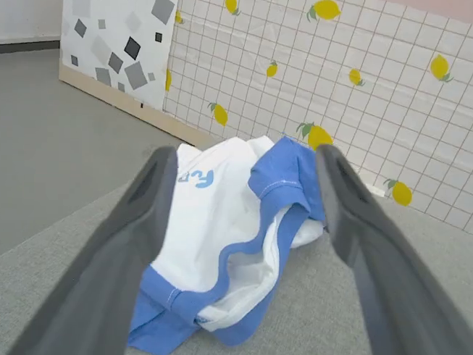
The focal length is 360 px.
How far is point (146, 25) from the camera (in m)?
1.23
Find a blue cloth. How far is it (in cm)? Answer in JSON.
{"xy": [282, 180], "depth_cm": 27.3}
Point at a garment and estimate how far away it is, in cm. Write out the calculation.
Location: (247, 203)
Endpoints: (211, 331), (265, 137)
Size in pixels = sqrt((265 - 211)^2 + (331 - 137)^2) = 201 px
True size ≈ 17.2 cm
Depth = focal length * true size / size in pixels = 360 * 17.2 / 201 = 30.8 cm
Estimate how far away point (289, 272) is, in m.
0.33
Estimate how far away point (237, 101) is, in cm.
114.8
